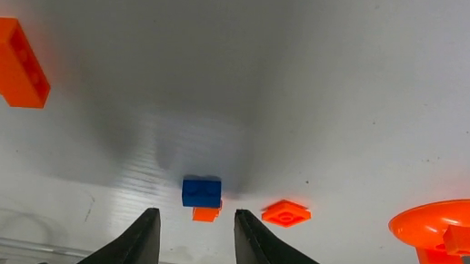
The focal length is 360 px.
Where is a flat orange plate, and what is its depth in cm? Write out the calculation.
Position in the image: (285, 212)
Opposite edges: (264, 208), (309, 219)
Apparent span = sqrt((309 - 264)^2 + (219 - 208)^2) = 46 px
Real span ≈ 2.1 cm
Distance = focal length * real span / apparent span = 360 * 2.1 / 46 = 16.4 cm
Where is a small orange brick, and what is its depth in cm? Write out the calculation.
Position in the image: (205, 213)
Opposite edges: (192, 215), (219, 214)
Apparent span = sqrt((219 - 192)^2 + (215 - 214)^2) = 27 px
Real span ≈ 1.2 cm
Distance = focal length * real span / apparent span = 360 * 1.2 / 27 = 16.0 cm
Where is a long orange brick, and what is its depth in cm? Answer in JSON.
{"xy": [7, 61], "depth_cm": 8.3}
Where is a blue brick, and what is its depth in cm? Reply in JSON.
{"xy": [202, 191], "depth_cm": 14.3}
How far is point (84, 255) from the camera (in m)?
0.245
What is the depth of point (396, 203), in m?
0.153
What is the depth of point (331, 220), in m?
0.172
